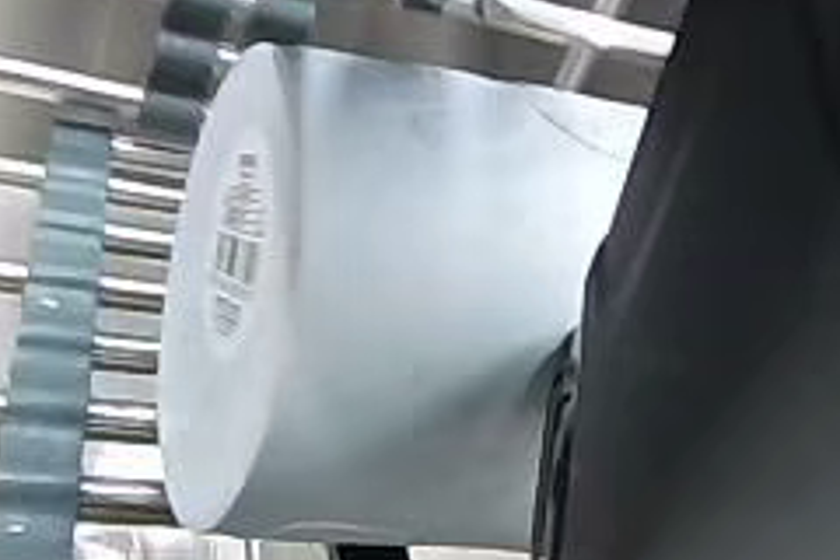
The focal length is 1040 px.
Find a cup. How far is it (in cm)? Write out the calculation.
Location: (376, 306)
Edge pixels: (338, 539), (428, 68)
Size in pixels = √((428 - 338)² + (539 - 68)²) = 480 px
Actual size ≈ 5.5 cm
Distance = focal length · actual size / size in pixels = 1040 · 5.5 / 480 = 11.9 cm
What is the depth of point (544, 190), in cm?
12.3
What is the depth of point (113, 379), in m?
0.16
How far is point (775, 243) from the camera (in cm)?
6.1
